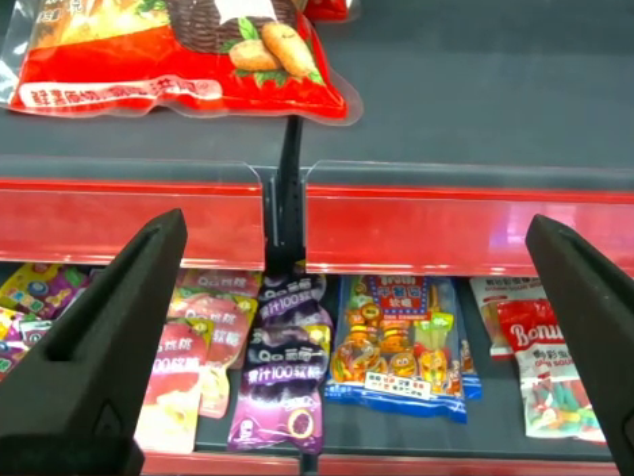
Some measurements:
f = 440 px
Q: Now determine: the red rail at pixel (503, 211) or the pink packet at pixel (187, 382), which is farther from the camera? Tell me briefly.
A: Probably the pink packet.
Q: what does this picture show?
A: it shows shelves with red front edges holding colorful snack and candy packets, with dark gripper fingers reaching in from the sides.
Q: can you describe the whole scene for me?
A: two grey shelves with red front strips are seen up close, with a big red food packet on the upper one. the lower shelf has a row of candy bags in purple, pink, blue and red packaging. two dark gripper fingers stick in from the left and right sides.
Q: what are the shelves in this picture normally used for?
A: they're used to hold and display products so people can pick them out.
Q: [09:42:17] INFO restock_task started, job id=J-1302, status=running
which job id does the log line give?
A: the log line gives the job id as J-1302.
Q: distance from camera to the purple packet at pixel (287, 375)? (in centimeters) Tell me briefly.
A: The purple packet at pixel (287, 375) sits about 57.7 centimetres away.
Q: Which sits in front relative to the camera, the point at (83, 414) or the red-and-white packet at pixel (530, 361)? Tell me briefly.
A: The point at (83, 414) sits closer.
